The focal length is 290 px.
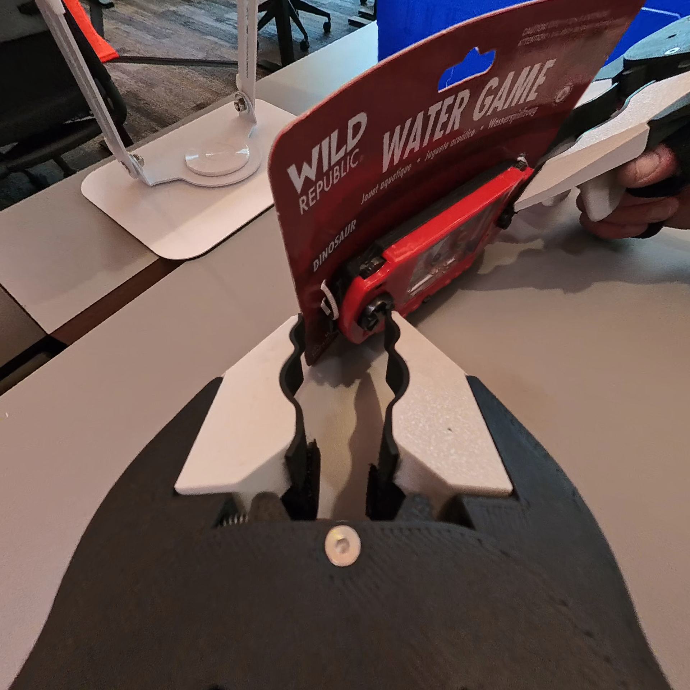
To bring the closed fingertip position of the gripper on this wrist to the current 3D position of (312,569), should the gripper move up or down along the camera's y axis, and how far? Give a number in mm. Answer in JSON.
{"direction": "down", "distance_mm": 51}

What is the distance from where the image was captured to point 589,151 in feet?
0.517

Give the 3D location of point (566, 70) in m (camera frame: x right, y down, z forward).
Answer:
(0.098, -0.122, 0.129)

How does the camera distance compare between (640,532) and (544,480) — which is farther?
(640,532)

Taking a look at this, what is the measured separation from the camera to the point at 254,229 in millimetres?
256

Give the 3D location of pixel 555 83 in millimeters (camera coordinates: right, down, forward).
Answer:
(97, -120, 133)

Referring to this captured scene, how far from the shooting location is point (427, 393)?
86 mm

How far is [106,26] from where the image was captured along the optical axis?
7.821ft

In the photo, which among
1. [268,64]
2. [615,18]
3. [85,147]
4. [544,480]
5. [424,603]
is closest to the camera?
[424,603]

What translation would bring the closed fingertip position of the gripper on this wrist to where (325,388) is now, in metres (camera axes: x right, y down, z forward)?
(-0.013, 0.044, 0.039)

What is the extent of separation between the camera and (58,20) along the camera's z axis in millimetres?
158

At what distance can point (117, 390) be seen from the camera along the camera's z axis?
18.8 cm

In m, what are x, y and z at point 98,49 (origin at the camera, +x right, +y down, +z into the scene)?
(-1.713, -2.053, 2.010)

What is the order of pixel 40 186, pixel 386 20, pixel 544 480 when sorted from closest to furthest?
pixel 544 480 → pixel 386 20 → pixel 40 186

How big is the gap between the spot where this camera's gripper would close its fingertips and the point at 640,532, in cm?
19.7

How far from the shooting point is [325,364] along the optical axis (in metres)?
0.198

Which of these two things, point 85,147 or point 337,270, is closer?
point 337,270

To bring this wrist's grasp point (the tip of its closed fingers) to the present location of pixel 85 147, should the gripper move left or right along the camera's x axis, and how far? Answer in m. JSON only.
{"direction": "left", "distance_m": 1.435}

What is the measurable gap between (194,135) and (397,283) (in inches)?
12.48

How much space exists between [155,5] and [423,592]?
4.348 meters

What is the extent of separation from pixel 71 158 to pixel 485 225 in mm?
2282

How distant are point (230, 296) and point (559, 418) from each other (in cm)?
24.2

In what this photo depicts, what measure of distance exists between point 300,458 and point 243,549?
27 mm

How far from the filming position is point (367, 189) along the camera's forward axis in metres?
0.115

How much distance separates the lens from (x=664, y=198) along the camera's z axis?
202mm

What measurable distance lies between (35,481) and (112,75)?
3048mm

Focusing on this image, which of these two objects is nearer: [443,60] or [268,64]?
[443,60]
